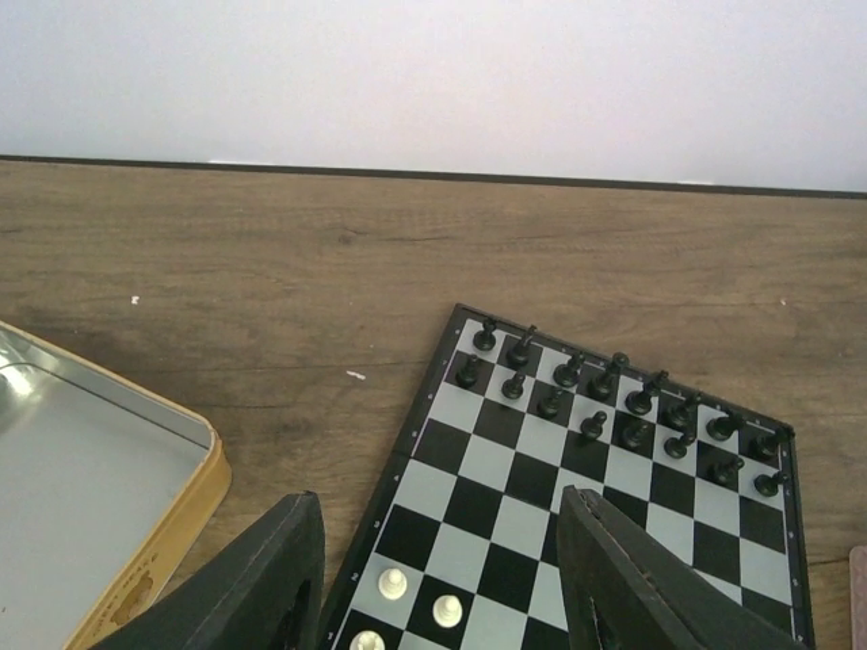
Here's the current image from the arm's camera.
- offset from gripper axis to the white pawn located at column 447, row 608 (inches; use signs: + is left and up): (-0.2, -7.5)
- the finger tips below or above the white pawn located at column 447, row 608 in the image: above
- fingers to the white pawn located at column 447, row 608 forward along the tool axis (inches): 5.0
